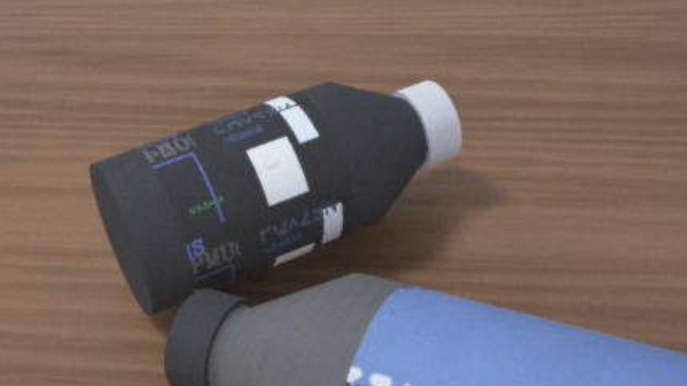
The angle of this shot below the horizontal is 36°.
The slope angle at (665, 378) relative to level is 7°.
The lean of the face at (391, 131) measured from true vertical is 35°.
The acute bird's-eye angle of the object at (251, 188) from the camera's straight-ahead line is 64°.
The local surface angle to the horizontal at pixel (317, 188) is 69°.
